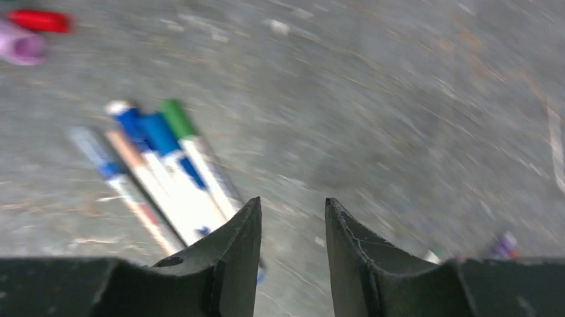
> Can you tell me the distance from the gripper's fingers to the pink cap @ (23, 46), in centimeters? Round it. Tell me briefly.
About 21 centimeters from the pink cap @ (23, 46).
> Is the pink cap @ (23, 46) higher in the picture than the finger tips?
Yes.
